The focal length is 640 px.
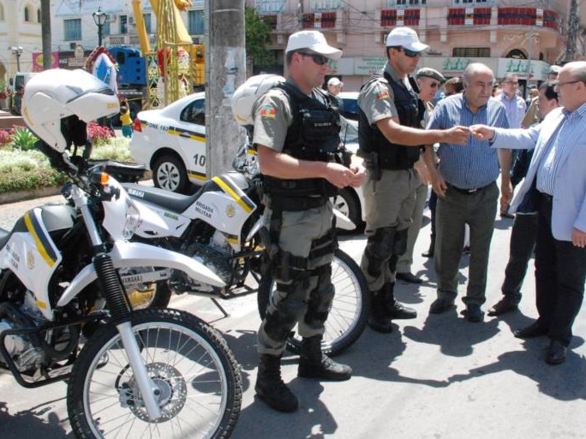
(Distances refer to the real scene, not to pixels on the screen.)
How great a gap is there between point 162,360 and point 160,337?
16 cm

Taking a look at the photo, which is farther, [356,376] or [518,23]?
[518,23]

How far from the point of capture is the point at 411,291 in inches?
225

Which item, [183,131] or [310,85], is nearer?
[310,85]

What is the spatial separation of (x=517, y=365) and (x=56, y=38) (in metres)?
48.3

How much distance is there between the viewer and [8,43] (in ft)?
163

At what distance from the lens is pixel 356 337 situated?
4.28 metres

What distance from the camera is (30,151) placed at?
10.5m

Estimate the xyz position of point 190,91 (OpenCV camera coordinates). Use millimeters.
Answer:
(-2836, -3535, 17649)

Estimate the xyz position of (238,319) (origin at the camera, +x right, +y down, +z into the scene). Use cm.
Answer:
(-42, 78, 496)

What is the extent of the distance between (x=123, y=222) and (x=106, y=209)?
3.9 inches

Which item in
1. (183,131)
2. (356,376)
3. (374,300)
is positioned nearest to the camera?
(356,376)

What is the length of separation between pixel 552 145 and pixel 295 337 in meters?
2.14

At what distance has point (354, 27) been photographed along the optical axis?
33.6 meters

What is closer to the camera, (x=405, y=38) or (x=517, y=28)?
(x=405, y=38)

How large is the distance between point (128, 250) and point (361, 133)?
7.13 feet

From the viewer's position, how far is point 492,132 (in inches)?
170

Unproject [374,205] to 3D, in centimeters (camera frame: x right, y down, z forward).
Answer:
(58, -10, 453)

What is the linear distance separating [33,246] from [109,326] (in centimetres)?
54

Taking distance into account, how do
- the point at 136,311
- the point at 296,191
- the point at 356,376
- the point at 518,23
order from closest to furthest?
the point at 136,311, the point at 296,191, the point at 356,376, the point at 518,23

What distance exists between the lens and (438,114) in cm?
484

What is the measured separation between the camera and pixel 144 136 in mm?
10179

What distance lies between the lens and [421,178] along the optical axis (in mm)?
5116
